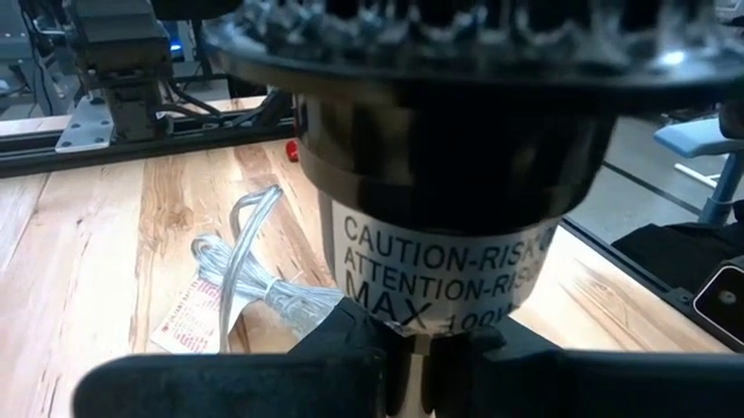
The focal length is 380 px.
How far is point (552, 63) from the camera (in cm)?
4.0
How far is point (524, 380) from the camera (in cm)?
4.6
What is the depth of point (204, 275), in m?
0.247
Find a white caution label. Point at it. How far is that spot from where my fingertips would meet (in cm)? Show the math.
Where the fingertips would meet: at (410, 277), depth ≈ 11.0 cm
White caution label: at (440, 285), depth ≈ 5.8 cm
Ahead = object depth − fingertip depth = 5.8 − 11.0 = -5.2 cm
Right of the fingertips ≈ 0.0 cm
Down from the fingertips ≈ -0.8 cm
Distance = √(ahead² + right² + down²) = √((-5.2)² + 0.0² + (-0.8)²) = 5.3 cm
